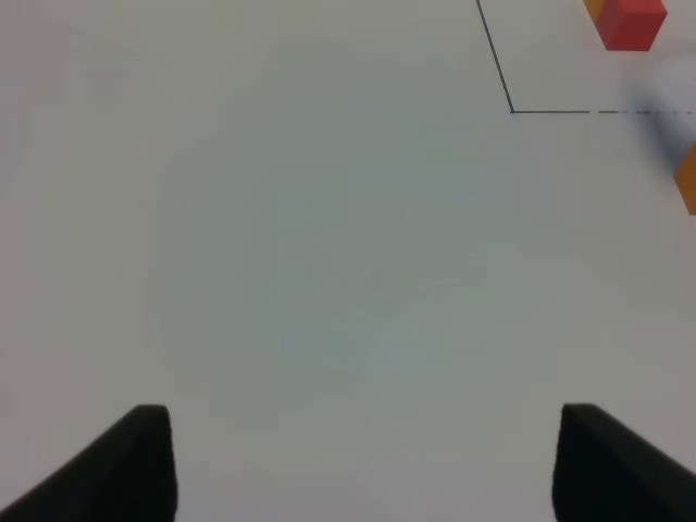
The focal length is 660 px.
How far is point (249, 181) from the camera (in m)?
0.470
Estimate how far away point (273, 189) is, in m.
0.466
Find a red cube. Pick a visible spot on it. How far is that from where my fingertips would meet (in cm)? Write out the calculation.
Where the fingertips would meet: at (372, 425), depth: about 12.4 cm
Red cube: at (629, 24), depth: about 59.5 cm
Forward = object depth - fingertip depth = 59.5 - 12.4 = 47.1 cm
Right of the fingertips: about 24.2 cm
Down from the fingertips: about -24.5 cm
Total distance = sqrt(forward^2 + right^2 + down^2) = sqrt(47.1^2 + 24.2^2 + (-24.5)^2) = 58.3 cm
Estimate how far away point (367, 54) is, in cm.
57.7
